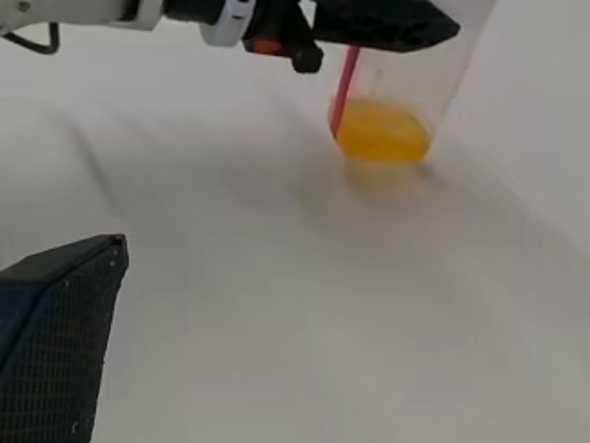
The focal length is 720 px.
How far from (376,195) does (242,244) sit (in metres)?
0.088

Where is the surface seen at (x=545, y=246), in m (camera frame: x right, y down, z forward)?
(0.133, 0.013, 0.380)

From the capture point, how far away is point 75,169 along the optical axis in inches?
14.49

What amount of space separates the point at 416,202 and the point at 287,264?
9.3cm

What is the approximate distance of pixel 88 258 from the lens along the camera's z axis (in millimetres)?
91

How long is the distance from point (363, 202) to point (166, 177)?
0.342ft

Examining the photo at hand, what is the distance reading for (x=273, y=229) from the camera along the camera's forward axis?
1.147 feet

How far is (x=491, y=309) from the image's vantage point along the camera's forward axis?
33.4 cm

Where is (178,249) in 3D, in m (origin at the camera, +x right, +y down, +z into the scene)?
(-0.053, 0.013, 0.328)

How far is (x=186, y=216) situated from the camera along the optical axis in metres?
0.347

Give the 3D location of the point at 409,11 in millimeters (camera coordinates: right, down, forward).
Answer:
(54, -98, 331)

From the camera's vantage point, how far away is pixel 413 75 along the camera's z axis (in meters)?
0.378

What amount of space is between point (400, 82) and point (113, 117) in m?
0.165

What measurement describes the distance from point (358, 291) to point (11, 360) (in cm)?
26.8

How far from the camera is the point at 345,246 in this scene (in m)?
0.350

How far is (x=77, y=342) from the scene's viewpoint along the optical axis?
84mm

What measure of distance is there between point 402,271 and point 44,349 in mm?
281

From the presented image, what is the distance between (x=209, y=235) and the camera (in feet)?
1.111
